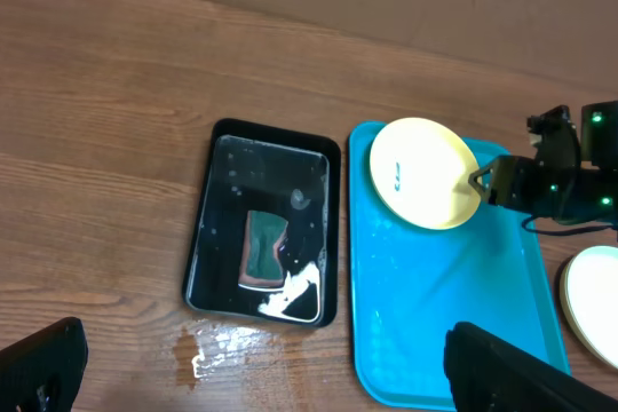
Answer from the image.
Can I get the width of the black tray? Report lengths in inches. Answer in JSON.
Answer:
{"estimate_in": 7.5}
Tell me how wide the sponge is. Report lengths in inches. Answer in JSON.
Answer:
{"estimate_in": 1.8}
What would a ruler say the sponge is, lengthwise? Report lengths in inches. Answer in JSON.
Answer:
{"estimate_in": 3.9}
